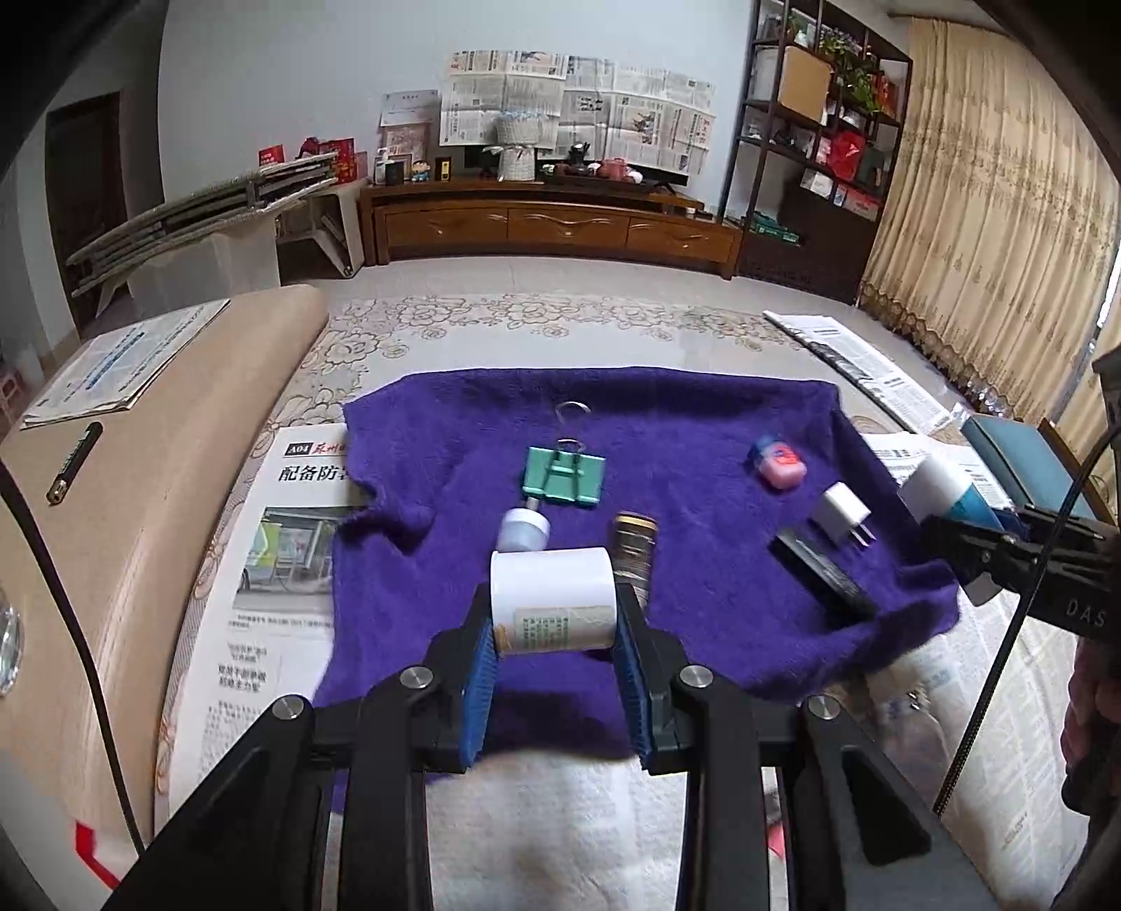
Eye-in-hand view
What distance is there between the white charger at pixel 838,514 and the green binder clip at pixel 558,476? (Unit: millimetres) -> 174
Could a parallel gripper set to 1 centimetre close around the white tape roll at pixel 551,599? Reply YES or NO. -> NO
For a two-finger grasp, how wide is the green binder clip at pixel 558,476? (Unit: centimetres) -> 4.3
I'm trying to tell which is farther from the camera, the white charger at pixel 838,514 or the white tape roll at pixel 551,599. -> white charger
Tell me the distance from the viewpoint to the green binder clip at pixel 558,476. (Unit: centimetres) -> 23.7
